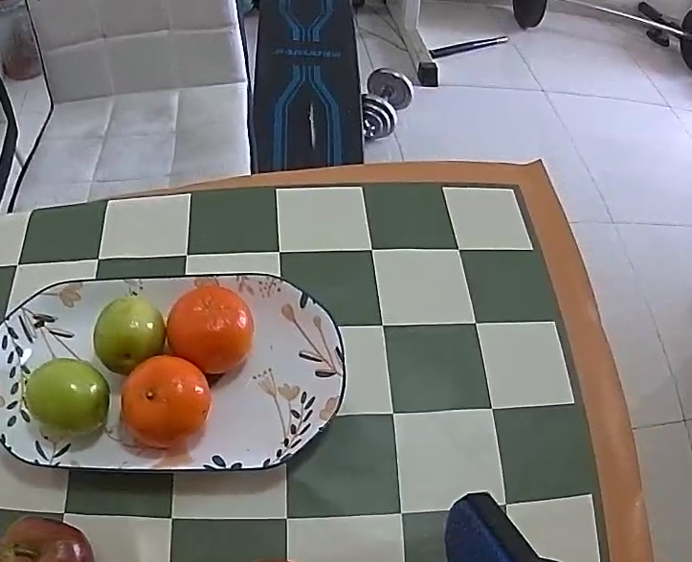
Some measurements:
depth to pixel (575, 542) = 38.8 cm.
pixel (435, 420) or pixel (306, 539) nearer camera = Pixel (306, 539).
pixel (518, 44) z-depth = 211.2 cm.
measured depth of pixel (546, 471) = 41.9 cm.
nearer of pixel (20, 279) and pixel (431, 537) = Pixel (431, 537).
